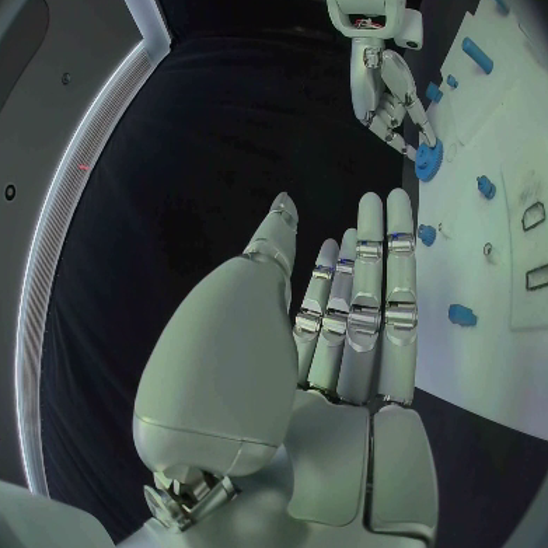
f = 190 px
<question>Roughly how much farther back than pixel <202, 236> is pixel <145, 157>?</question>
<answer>118 millimeters</answer>
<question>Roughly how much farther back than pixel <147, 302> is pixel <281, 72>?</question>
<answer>151 millimeters</answer>
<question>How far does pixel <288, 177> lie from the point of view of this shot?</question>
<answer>670 millimeters</answer>
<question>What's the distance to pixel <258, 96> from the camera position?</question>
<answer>762 millimeters</answer>
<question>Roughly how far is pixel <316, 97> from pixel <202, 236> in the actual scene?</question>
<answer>715 millimeters</answer>
